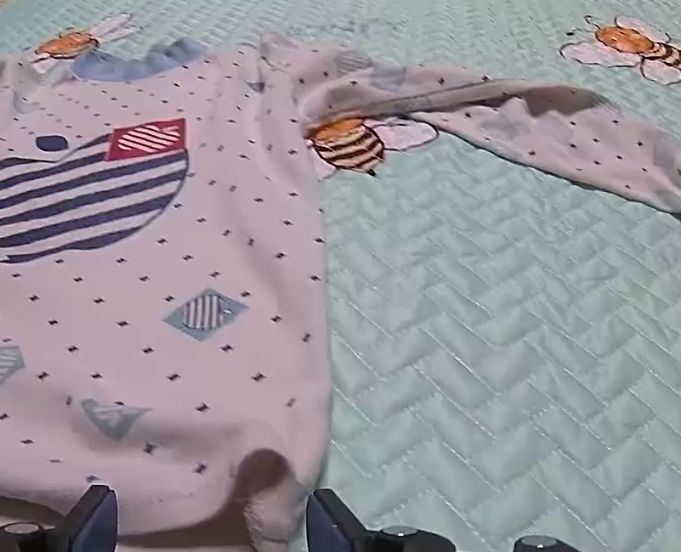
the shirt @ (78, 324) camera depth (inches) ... 10
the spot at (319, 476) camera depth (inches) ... 8
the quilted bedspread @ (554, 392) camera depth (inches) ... 9
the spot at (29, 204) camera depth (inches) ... 14
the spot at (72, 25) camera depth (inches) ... 27
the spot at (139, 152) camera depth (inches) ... 15
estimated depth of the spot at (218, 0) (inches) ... 27
